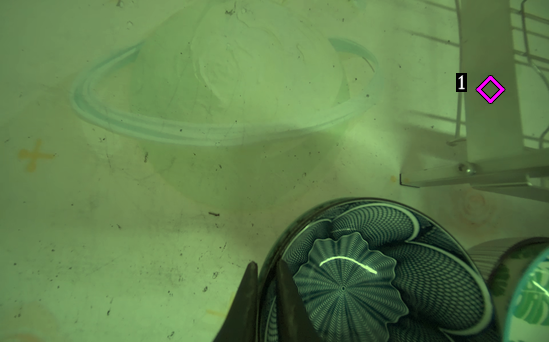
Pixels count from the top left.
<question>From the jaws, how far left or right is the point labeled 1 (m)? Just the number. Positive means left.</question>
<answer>-0.159</answer>
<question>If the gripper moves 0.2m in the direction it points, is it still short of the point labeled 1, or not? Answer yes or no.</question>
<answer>no</answer>
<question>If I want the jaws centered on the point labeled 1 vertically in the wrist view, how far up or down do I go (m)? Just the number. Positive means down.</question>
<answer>-0.072</answer>
